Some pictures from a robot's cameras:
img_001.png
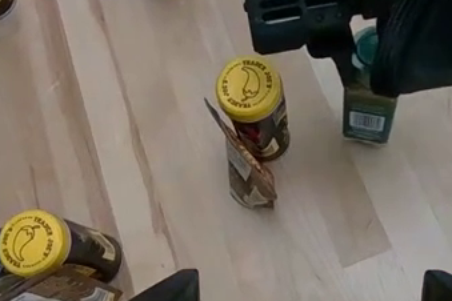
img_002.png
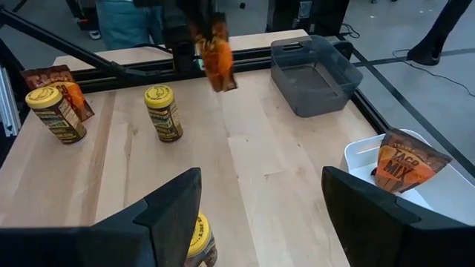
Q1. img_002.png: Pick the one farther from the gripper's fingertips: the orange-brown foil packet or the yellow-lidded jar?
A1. the yellow-lidded jar

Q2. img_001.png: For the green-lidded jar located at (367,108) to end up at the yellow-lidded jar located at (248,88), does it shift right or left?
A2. left

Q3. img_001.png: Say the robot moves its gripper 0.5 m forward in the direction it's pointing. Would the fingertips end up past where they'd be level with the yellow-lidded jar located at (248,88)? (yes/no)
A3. yes

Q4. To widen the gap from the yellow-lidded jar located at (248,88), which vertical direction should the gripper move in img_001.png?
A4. down

